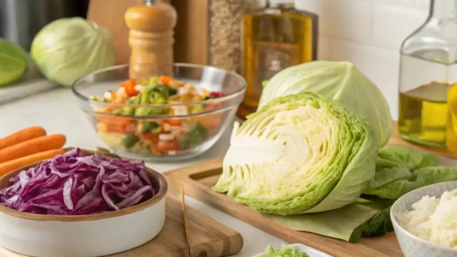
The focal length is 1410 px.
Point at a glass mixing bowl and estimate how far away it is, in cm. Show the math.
Position in the image: (161, 118)
Edge pixels: (86, 113), (236, 108)
Span in pixels = √((236 − 86)² + (113 − 108)²) = 150 px
Physical span ≈ 18.2 cm
Distance = focal length × physical span ÷ span in pixels = 1410 × 18.2 ÷ 150 = 171.1 cm
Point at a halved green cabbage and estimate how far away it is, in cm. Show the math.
Position in the image: (299, 156)
Edge pixels: (223, 171), (375, 143)
Span in pixels = √((375 − 223)² + (171 − 143)²) = 155 px
Physical span ≈ 16.3 cm
Distance = focal length × physical span ÷ span in pixels = 1410 × 16.3 ÷ 155 = 148.3 cm
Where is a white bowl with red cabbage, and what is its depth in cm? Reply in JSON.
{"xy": [76, 206], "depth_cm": 137.1}
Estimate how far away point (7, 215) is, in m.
1.36
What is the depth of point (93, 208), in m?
1.38
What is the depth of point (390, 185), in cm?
150.7
